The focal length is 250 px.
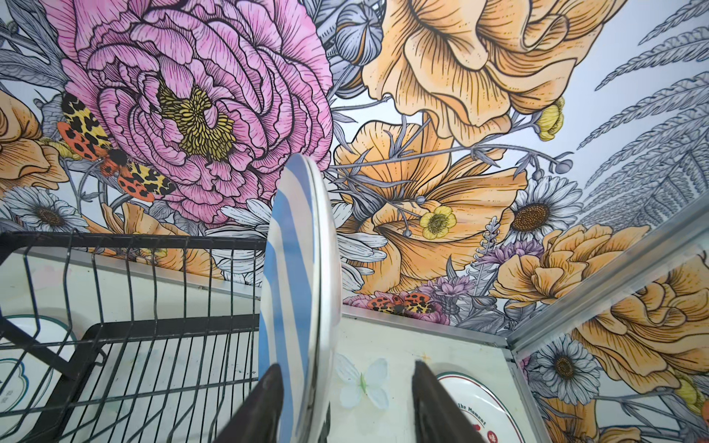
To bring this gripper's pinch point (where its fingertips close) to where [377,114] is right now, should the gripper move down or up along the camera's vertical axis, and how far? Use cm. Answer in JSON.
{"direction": "up", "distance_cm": 19.3}

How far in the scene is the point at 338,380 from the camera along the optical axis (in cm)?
44.0

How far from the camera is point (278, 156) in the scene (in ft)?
1.165

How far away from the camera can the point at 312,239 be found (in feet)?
0.393

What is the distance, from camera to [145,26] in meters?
0.271

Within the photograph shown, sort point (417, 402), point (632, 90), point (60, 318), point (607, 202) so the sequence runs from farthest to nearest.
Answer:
point (60, 318) → point (607, 202) → point (632, 90) → point (417, 402)

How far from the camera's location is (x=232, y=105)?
31.6cm

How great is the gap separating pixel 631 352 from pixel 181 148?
77.9 centimetres

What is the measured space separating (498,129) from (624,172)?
196mm

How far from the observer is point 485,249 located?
0.442 m

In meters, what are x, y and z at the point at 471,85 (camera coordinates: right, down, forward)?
(0.144, -0.163, 0.288)

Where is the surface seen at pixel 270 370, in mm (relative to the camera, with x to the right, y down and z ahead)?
(-27, 44, 87)

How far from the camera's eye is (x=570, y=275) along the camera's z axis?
0.473 metres

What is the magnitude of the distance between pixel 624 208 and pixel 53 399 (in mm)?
797

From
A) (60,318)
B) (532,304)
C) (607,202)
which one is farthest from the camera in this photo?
(532,304)

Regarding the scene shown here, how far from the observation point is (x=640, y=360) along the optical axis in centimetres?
40.3

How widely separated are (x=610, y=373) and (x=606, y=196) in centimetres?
30.2

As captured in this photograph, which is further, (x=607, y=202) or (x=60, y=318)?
(x=60, y=318)

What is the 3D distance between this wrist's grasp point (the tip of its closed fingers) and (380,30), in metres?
0.306

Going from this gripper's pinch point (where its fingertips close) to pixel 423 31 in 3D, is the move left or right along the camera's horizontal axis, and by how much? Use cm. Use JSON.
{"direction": "right", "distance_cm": 8.1}

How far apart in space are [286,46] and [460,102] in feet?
0.693

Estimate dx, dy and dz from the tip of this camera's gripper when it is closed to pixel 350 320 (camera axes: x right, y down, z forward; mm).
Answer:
(7, 120, 432)

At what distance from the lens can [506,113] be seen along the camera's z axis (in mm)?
305

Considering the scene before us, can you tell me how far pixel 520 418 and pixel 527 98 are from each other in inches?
20.78

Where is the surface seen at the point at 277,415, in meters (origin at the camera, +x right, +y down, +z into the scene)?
(-0.023, 0.056, 0.083)

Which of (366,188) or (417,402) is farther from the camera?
(366,188)

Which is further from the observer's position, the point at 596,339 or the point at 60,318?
the point at 596,339
